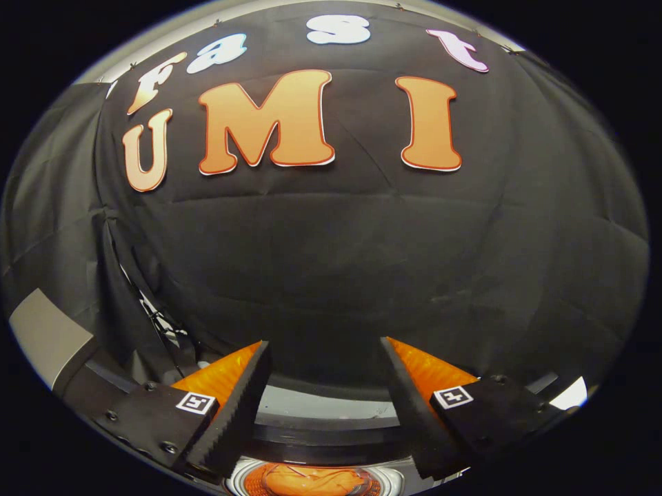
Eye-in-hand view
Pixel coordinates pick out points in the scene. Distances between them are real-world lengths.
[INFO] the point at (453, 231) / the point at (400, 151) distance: 287 mm
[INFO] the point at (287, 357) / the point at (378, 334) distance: 415 mm
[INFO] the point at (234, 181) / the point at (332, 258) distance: 364 mm
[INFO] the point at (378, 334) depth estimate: 707 mm
